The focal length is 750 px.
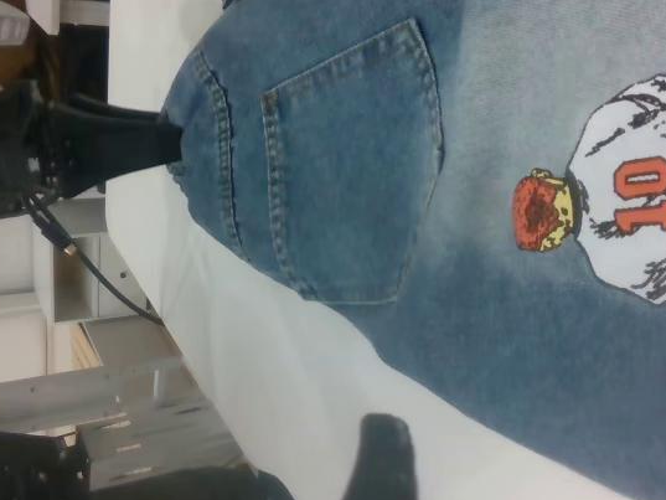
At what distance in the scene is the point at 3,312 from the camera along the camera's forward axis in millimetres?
2934

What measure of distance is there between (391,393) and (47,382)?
58.58 inches

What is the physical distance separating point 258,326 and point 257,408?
0.06 metres

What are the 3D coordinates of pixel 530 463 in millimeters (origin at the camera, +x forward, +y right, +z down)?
(279, 72, 78)

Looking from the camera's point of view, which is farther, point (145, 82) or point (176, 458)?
point (176, 458)

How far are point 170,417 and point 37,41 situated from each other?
3.060 feet

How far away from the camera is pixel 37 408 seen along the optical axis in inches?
63.17

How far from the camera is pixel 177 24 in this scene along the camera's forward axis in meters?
0.56

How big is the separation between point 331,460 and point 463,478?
0.11m

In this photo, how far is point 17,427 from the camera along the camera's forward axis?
60.90 inches

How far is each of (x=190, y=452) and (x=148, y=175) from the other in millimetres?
852

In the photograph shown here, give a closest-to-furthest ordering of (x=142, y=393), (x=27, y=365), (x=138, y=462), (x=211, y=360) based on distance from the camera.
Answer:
1. (x=211, y=360)
2. (x=138, y=462)
3. (x=142, y=393)
4. (x=27, y=365)

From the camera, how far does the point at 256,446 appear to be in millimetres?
499

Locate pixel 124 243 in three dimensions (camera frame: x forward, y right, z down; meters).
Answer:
(0.740, -0.205, -0.006)

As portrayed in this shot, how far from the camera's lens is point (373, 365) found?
0.36 meters

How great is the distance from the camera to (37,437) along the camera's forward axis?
1.29m

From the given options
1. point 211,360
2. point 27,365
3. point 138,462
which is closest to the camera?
point 211,360

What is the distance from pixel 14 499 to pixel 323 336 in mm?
987

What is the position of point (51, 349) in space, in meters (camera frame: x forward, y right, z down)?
(3.028, -1.137, 0.402)

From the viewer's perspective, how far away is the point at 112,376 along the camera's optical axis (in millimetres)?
1760

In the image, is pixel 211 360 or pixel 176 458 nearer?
pixel 211 360

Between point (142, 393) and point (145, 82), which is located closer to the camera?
point (145, 82)

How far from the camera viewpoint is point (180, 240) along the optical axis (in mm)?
593
